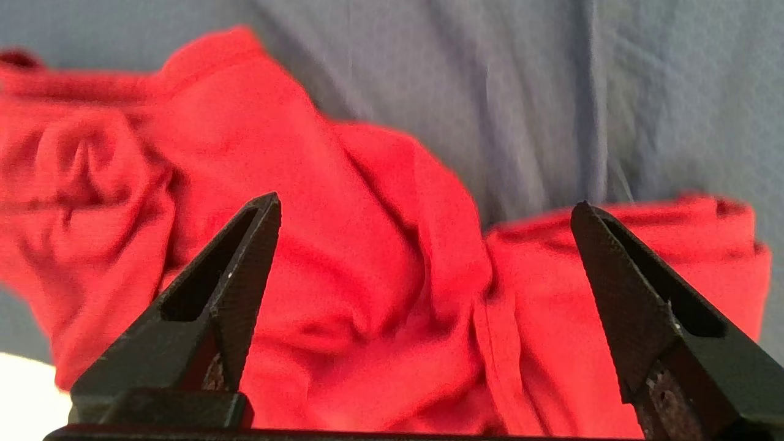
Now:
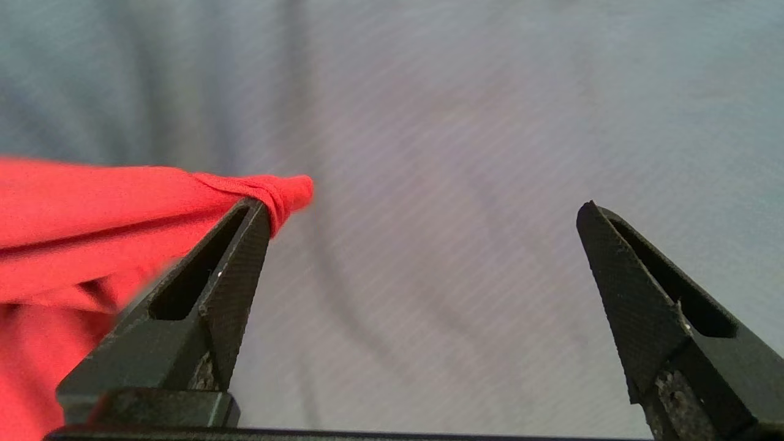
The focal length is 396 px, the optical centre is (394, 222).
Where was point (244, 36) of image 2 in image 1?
out of view
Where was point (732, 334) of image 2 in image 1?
on the gripper
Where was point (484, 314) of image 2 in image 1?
out of view
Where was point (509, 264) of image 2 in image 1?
out of view
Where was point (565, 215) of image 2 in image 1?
out of view
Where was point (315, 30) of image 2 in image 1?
out of view
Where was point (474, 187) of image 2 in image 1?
out of view
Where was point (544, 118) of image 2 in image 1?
out of view
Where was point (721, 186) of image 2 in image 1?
out of view
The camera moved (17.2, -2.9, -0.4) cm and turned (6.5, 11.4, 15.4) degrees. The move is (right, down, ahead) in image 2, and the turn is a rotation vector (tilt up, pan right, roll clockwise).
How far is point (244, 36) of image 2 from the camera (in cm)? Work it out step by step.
Same point in image 1: out of view, so can't triangulate
Estimated depth ~ 24.0 cm
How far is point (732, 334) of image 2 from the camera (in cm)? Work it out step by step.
Same point in image 1: it moves with the camera, so can't triangulate
Estimated depth ~ 7.5 cm
